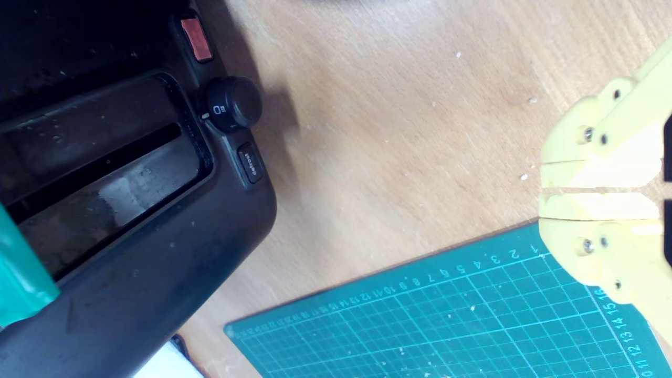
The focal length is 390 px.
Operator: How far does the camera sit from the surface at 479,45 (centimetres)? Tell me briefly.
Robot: I'd say 24.0 centimetres.
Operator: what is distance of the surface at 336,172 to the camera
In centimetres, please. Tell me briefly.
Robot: Somewhere near 33.0 centimetres.
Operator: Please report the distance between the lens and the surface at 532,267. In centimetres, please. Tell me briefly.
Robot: 29.2 centimetres.
